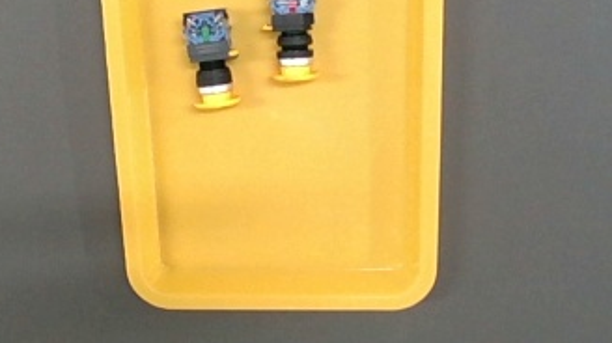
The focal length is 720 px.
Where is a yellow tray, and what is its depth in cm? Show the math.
Pixel: (290, 200)
Edge pixels: (112, 106), (439, 106)
Span in the image = 439 - 112 = 327 px
Real span ≈ 26.4 cm
Depth = focal length * real span / span in the image = 720 * 26.4 / 327 = 58.1 cm
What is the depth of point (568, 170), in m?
0.596
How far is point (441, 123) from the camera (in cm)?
59.8
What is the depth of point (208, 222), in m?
0.642
